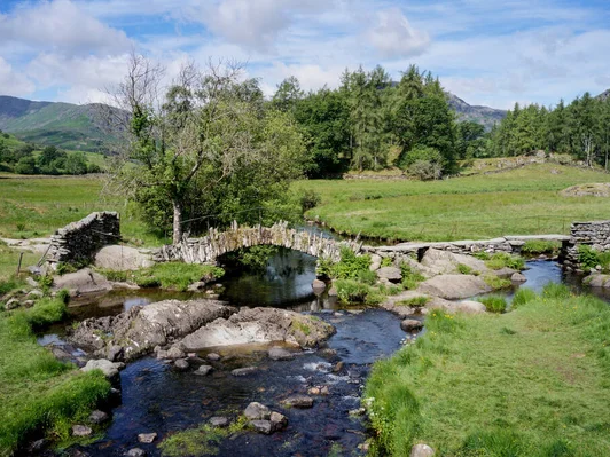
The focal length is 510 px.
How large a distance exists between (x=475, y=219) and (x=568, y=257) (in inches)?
647

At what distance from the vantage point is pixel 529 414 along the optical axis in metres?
14.0

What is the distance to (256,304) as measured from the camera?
102 feet

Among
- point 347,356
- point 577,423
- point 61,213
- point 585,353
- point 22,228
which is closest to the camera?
point 577,423

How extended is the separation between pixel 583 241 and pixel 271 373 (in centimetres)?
3169

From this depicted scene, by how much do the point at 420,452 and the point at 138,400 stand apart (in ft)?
33.0

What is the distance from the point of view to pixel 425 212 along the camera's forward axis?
63438 millimetres

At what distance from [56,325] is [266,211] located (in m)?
19.1

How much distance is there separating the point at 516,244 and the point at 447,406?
100ft

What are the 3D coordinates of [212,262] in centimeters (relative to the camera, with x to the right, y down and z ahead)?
(-659, 245, 3626)

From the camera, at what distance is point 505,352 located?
18777 millimetres

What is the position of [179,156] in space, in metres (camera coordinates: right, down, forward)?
(-9.20, -5.29, 37.21)

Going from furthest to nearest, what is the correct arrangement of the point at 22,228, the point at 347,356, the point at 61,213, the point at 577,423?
the point at 61,213, the point at 22,228, the point at 347,356, the point at 577,423

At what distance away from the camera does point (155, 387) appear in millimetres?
18933

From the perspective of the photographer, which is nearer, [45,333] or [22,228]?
[45,333]

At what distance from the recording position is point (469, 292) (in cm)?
3226

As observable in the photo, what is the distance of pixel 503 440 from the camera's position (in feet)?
40.9

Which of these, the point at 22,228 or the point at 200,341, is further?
the point at 22,228

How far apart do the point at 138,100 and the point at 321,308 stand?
20.0 meters

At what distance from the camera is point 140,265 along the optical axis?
35018mm

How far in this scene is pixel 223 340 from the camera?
2340cm

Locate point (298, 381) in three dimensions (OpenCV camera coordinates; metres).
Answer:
(-0.24, 5.87, 19.50)

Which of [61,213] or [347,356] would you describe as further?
[61,213]
